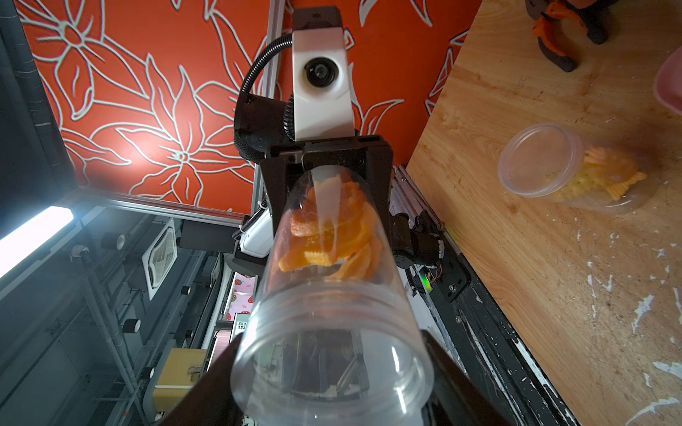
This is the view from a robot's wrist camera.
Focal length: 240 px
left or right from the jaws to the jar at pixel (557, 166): right
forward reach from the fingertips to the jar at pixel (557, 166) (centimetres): 14.1
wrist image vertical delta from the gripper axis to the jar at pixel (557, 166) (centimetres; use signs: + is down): -2.5
